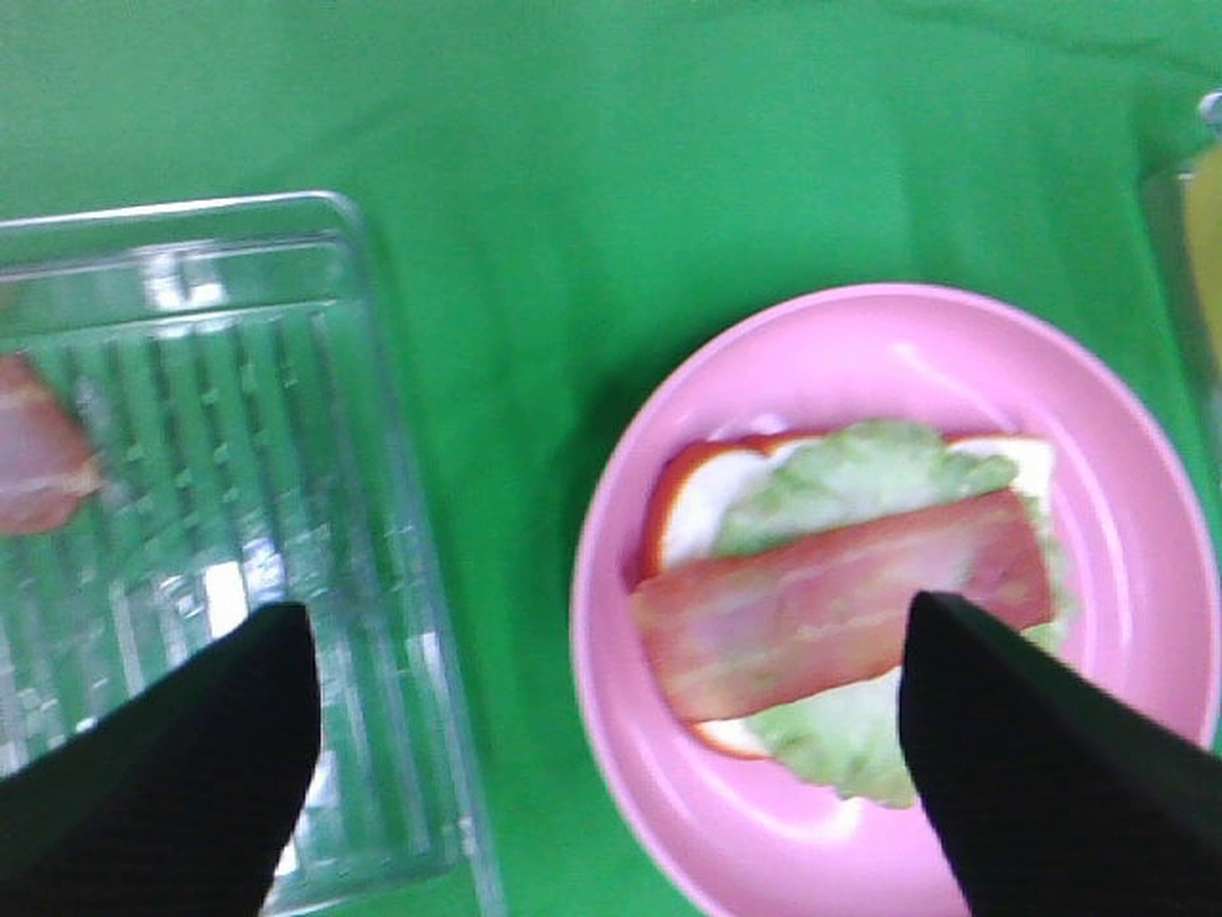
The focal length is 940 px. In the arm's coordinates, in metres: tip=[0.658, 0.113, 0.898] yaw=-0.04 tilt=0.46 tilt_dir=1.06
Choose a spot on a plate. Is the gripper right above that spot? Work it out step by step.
Plate: at (753, 841)
Where the gripper would land: (474, 543)
Error right in the picture ≈ 0.084 m
Error up in the picture ≈ -0.089 m
Picture right, in the arm's axes = (cos(yaw), sin(yaw)) = (cos(-0.04), sin(-0.04)) = (0.999, -0.040)
Picture up, in the arm's axes = (-sin(yaw), cos(yaw)) = (0.040, 0.999)
Move = error right · picture right + error up · picture up = 0.084 · (0.999, -0.040) + (-0.089) · (0.040, 0.999) = (0.080, -0.092) m
New position = tip + move = (0.658, 0.113) + (0.080, -0.092) = (0.738, 0.021) m
Distance to move = √(0.080² + (-0.092)²) = 0.122 m
Lined up (within 0.02 m)? 0.122 ≥ 0.02, so no
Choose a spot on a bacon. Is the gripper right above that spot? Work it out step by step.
Bacon: at (745, 635)
Where the gripper would land: (474, 543)
Error right in the picture ≈ 0.072 m
Error up in the picture ≈ -0.023 m
Picture right, in the arm's axes = (cos(yaw), sin(yaw)) = (cos(-0.04), sin(-0.04)) = (0.999, -0.040)
Picture up, in the arm's axes = (-sin(yaw), cos(yaw)) = (0.040, 0.999)
Move = error right · picture right + error up · picture up = 0.072 · (0.999, -0.040) + (-0.023) · (0.040, 0.999) = (0.071, -0.026) m
New position = tip + move = (0.658, 0.113) + (0.071, -0.026) = (0.729, 0.087) m
Distance to move = √(0.071² + (-0.026)²) = 0.076 m
Lined up (within 0.02 m)? 0.076 ≥ 0.02, so no
